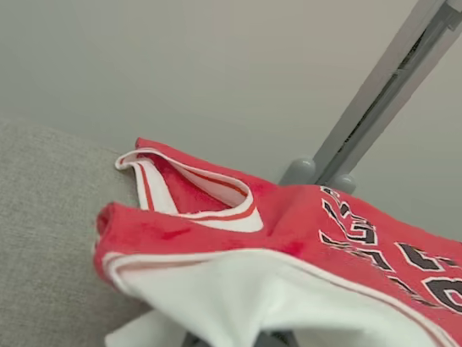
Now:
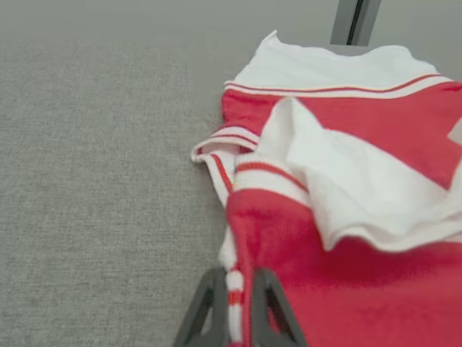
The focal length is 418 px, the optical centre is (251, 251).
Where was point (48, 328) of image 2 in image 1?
out of view
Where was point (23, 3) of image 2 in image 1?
out of view
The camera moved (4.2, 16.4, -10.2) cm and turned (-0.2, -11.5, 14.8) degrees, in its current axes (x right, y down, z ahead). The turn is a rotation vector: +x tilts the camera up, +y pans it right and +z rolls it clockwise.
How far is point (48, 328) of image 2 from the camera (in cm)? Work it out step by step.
Match in image 1: out of view, so can't triangulate
Depth by eye ≈ 14.2 cm
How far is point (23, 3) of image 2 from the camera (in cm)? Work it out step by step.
Match in image 1: out of view, so can't triangulate
Depth by eye ≈ 61.2 cm
